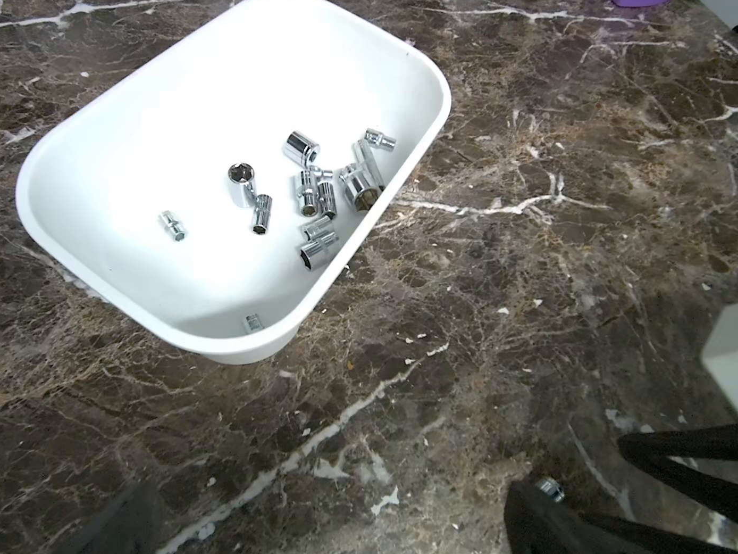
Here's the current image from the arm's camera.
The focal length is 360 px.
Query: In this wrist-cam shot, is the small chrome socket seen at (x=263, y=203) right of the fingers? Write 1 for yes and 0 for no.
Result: 0
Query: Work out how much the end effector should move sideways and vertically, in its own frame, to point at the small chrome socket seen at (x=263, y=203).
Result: left 5.2 cm, up 3.0 cm
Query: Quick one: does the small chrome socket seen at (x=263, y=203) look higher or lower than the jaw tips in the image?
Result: higher
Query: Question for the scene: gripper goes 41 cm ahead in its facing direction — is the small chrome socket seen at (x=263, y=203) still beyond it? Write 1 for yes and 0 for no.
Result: 0
